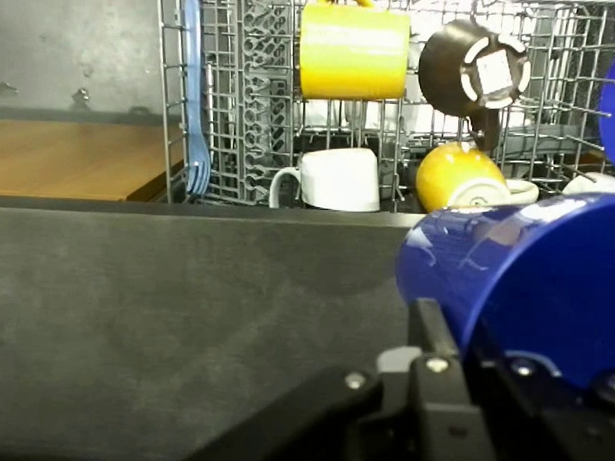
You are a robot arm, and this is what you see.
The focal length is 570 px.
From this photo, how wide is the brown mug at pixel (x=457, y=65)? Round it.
8 centimeters
